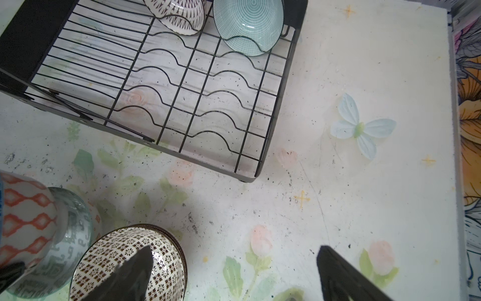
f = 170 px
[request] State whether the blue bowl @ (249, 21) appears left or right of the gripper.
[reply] right
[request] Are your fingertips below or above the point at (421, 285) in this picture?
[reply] above
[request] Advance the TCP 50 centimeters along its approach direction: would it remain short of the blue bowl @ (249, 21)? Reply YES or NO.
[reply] NO
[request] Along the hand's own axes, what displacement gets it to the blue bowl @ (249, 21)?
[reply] right 2.7 centimeters, up 15.3 centimeters, forward 28.3 centimeters
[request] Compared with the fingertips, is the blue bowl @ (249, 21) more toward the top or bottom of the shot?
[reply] top
